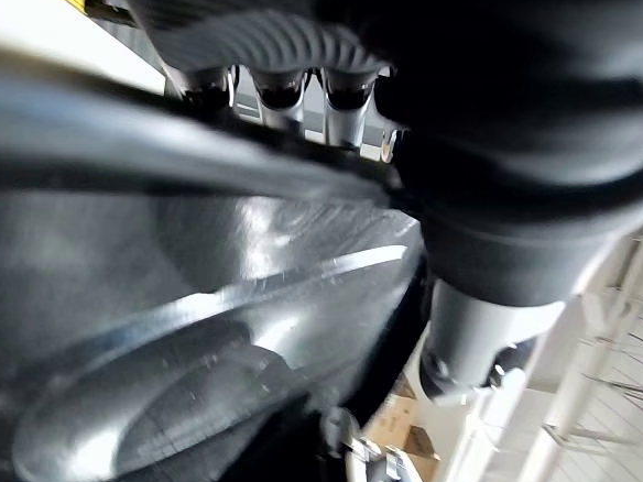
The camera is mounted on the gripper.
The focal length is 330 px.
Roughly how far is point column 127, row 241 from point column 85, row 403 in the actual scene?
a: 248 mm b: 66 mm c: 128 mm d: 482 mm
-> b
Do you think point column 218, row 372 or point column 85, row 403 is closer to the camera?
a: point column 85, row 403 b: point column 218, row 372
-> a
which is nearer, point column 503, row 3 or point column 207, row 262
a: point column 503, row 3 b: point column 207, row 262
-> a
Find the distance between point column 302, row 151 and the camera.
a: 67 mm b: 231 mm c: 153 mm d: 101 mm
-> d
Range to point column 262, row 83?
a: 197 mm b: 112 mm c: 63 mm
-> b
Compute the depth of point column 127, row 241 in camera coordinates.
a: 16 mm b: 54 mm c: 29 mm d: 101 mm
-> d
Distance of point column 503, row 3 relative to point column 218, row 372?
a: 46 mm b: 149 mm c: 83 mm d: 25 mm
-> b
